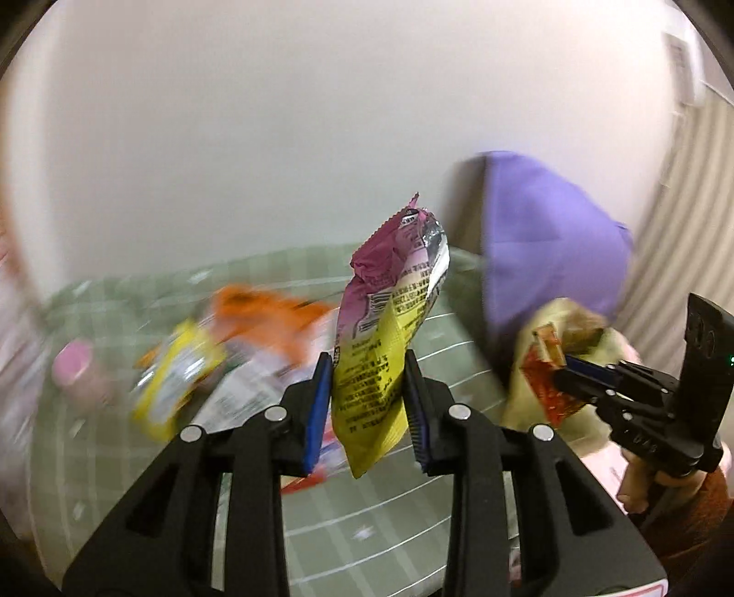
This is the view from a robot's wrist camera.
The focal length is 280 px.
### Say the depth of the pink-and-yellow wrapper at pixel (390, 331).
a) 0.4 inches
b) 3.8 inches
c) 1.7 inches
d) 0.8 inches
b

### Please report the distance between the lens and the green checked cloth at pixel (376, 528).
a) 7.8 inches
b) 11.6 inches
a

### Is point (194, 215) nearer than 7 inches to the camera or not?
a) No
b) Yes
a

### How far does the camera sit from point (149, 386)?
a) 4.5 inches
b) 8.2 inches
b

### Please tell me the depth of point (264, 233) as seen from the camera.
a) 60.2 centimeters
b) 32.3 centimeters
b

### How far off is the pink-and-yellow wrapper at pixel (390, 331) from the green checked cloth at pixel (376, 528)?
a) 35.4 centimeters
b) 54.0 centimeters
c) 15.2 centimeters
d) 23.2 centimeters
d

